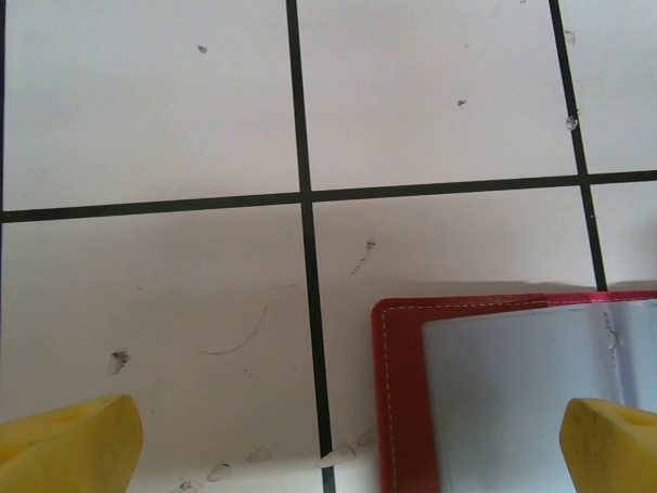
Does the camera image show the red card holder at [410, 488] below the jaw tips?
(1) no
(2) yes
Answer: (2)
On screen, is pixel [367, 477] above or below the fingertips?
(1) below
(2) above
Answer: (1)
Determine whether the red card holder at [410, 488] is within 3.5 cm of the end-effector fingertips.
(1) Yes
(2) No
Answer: (2)
